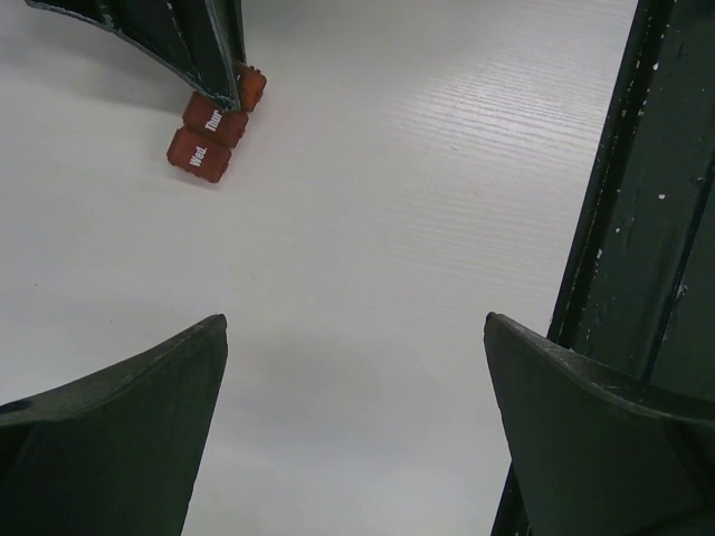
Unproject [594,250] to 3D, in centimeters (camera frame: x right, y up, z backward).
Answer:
(17.3, 1.5, -32.2)

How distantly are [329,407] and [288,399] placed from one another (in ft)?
0.109

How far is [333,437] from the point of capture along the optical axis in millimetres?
352

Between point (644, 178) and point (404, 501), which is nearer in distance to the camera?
point (644, 178)

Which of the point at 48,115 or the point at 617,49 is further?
the point at 48,115

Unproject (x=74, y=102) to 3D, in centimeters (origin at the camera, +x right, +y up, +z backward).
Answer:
(-22.4, 13.2, -33.7)

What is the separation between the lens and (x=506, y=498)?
348 mm

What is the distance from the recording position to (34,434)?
0.063m

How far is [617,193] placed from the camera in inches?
12.41

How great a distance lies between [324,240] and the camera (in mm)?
335

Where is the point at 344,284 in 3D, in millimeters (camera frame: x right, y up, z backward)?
(-13, -10, -337)

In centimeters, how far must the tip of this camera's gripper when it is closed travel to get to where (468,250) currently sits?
19.9

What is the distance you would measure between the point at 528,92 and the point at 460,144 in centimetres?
6.1

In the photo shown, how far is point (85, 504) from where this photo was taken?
0.075 meters

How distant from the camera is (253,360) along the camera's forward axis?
350 millimetres

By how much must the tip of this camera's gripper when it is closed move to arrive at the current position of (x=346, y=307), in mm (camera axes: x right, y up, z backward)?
(-9, -10, -190)

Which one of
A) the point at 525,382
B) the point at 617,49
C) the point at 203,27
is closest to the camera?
the point at 525,382

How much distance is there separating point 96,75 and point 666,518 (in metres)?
0.412

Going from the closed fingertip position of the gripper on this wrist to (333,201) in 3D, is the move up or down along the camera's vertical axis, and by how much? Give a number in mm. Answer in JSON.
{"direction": "up", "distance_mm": 71}

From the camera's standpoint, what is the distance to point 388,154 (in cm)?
32.4

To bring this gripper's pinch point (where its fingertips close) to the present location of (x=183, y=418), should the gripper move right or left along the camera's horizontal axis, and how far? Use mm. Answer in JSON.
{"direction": "left", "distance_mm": 45}

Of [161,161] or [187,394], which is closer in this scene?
[187,394]

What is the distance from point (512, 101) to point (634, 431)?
29.6cm

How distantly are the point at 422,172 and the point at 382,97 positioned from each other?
6.2 centimetres

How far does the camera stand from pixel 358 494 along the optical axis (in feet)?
1.169

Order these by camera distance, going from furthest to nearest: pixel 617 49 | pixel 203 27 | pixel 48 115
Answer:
pixel 48 115, pixel 617 49, pixel 203 27

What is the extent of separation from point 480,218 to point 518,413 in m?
0.226
